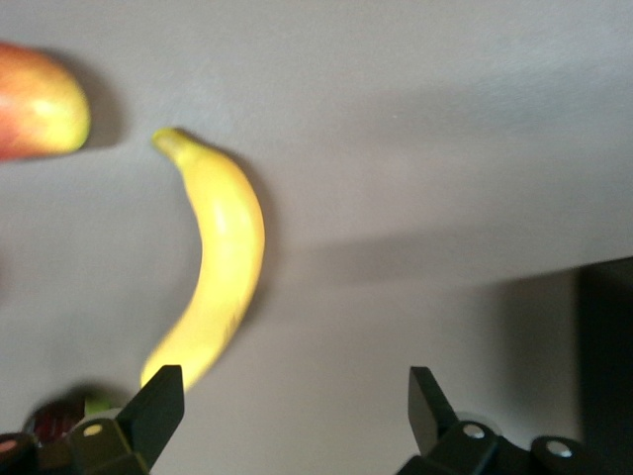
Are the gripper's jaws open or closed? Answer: Open
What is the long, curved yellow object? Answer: It is a banana.
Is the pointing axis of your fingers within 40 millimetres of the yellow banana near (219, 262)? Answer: Nope.
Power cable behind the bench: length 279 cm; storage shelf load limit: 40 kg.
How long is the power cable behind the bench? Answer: 279 cm
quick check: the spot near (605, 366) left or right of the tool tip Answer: Right.
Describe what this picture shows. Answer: A banana and part of a red and yellow fruit lie on a plain grey surface, with a dark object partly hidden at the lower left, a black shape at the right edge and two black gripper fingers at the bottom.
